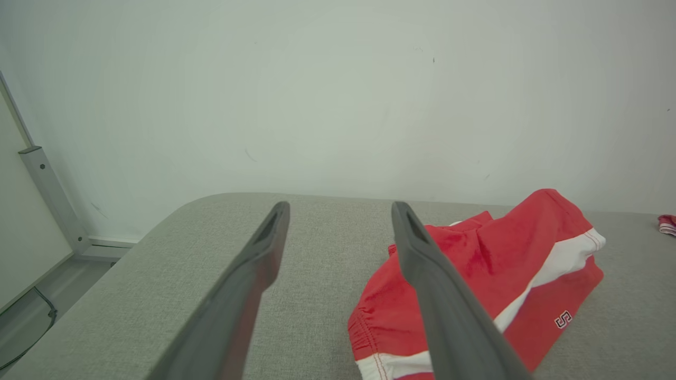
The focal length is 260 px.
From the lens, the garment at (501, 253) is about 23.1 centimeters away.
Of pixel (360, 282) and pixel (449, 45), the more distant from the viewpoint is pixel (449, 45).
Pixel (87, 282) appears at a camera distance of 64.5 centimeters.
Of pixel (335, 282) and pixel (233, 296), the one sitting further away is pixel (335, 282).
